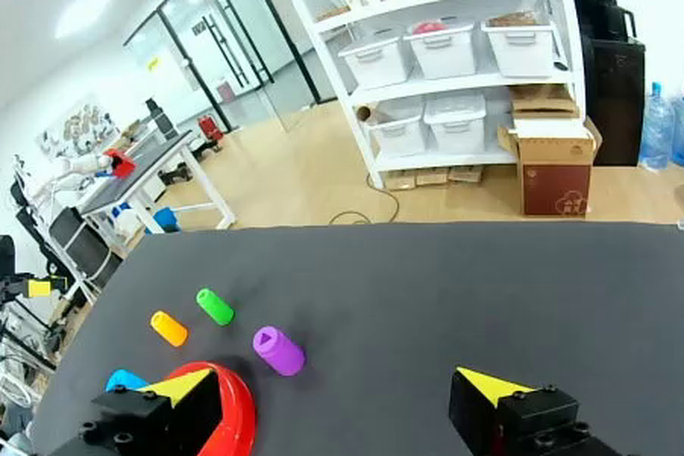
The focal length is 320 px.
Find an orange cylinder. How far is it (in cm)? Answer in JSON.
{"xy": [167, 326], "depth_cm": 41.2}
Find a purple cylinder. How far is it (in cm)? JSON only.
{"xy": [270, 341], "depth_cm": 31.1}
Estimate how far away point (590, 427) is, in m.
0.176
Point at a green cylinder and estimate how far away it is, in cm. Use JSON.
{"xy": [217, 309], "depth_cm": 40.8}
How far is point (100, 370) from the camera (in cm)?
46.4
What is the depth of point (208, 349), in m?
0.403
